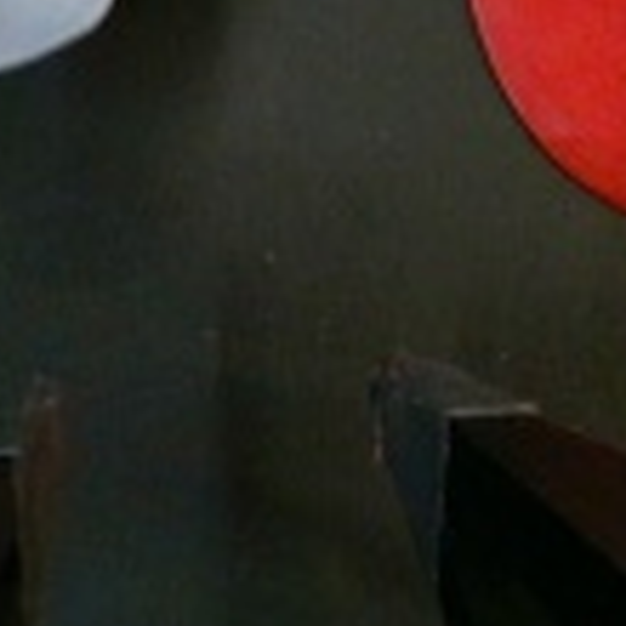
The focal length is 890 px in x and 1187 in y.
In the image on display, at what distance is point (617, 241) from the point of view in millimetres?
211

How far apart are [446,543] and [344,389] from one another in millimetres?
91

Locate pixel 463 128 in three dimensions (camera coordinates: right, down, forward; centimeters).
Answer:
(3.4, -3.2, 21.2)

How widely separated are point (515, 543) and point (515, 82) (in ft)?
0.396

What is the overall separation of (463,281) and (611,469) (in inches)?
4.35

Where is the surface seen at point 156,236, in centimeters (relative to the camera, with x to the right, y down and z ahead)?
(-3.9, -1.4, 21.9)

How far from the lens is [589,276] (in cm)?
21.2

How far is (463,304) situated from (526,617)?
0.097m

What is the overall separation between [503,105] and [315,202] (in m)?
0.046

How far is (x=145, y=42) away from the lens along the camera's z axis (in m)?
0.216

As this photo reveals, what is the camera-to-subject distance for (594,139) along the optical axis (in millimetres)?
209

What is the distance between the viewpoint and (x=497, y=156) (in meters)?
0.212

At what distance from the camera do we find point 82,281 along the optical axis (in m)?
0.221

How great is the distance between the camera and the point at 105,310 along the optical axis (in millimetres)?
221

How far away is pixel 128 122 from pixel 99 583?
8.9 cm

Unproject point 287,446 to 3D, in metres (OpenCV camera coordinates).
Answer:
(-0.007, 0.024, 0.220)

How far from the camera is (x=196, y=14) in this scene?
0.704 ft

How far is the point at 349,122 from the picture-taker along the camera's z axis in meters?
0.214
